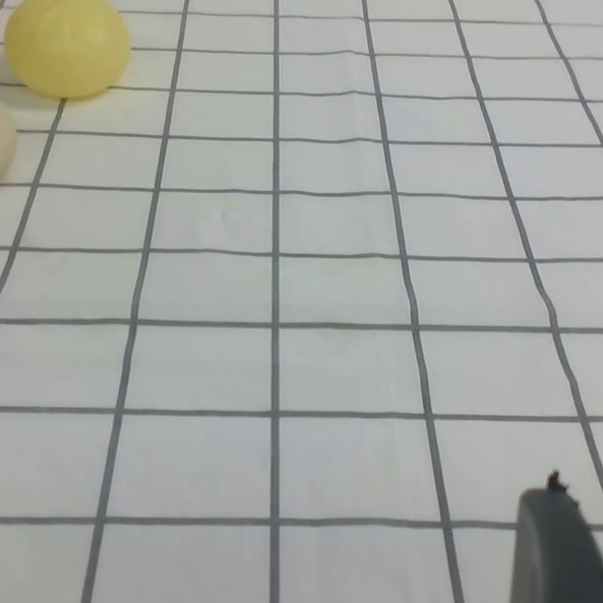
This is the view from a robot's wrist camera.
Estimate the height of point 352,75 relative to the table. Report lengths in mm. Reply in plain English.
It's 0 millimeters up.

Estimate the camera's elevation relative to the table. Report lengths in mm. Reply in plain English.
It's 217 millimeters up.

